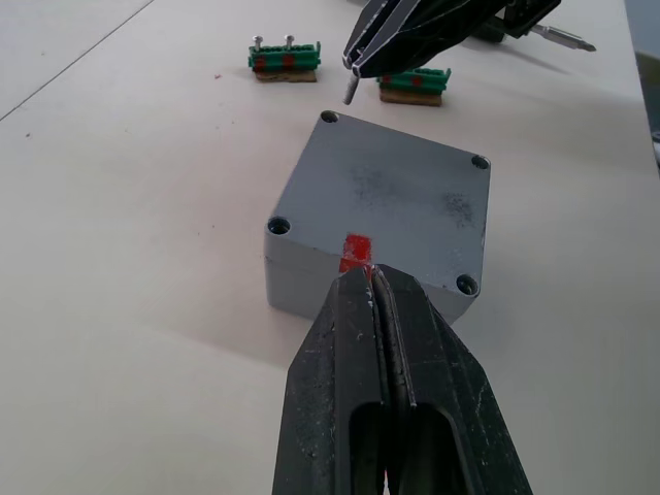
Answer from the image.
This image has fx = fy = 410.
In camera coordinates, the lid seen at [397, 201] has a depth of 14.0cm.
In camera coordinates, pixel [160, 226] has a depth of 17.5cm.
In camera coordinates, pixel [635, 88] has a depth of 29.4cm.
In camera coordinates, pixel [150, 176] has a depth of 19.1cm.
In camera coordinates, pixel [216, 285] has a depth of 16.3cm.
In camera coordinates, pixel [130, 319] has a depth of 15.0cm.
